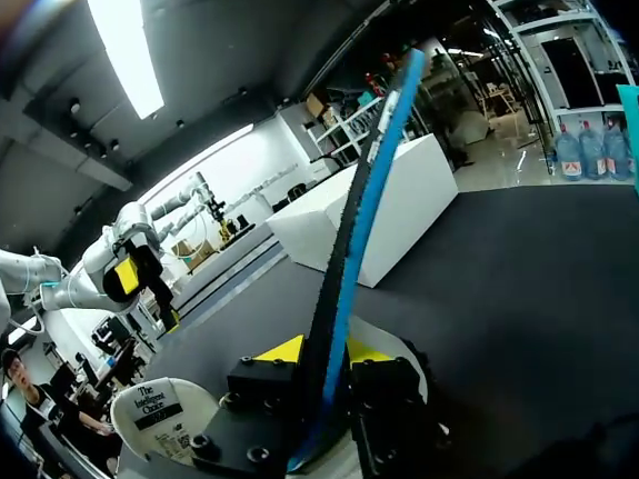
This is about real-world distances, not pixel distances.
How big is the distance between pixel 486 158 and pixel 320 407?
382.9cm

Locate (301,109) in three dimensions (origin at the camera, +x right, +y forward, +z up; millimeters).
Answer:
(-414, 4715, 2959)

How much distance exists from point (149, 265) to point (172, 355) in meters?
0.478

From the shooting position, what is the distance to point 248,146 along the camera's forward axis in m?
4.474

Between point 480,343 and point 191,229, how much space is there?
4.604 meters

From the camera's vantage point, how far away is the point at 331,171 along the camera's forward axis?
11.764ft

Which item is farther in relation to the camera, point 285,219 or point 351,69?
point 351,69

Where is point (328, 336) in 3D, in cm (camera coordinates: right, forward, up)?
(0.3, 7.7, -3.4)

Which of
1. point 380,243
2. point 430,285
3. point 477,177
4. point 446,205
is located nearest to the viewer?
point 430,285

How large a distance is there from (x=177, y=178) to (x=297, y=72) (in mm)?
3150

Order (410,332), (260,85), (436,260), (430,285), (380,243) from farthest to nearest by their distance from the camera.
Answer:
1. (260,85)
2. (380,243)
3. (436,260)
4. (430,285)
5. (410,332)

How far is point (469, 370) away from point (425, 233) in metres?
0.277

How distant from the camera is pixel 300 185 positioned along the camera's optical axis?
3.581m

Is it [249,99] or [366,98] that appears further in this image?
[249,99]

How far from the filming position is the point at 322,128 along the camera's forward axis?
4774 mm

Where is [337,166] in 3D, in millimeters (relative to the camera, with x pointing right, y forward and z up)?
(289, 3728, 1216)

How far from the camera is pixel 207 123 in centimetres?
404.7

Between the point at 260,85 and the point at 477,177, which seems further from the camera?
the point at 260,85

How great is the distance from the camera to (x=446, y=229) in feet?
1.173

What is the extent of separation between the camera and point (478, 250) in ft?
0.869

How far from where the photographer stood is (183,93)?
9.548 ft

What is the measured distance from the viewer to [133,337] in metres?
1.472

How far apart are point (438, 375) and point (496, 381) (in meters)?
0.056
